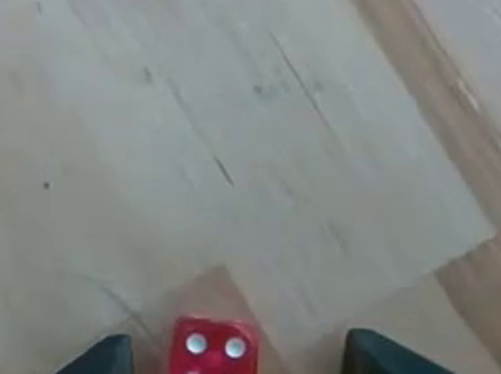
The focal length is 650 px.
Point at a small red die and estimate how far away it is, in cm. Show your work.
Location: (214, 359)
Edge pixels: (169, 359), (255, 368)
Apparent size = sqrt((255 - 169)**2 + (368 - 359)**2) = 86 px
Actual size ~ 1.4 cm
Distance from the camera = focal length * actual size / apparent size = 650 * 1.4 / 86 = 10.6 cm
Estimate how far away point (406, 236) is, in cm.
11.1
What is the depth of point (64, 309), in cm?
11.3
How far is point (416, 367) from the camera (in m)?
0.089
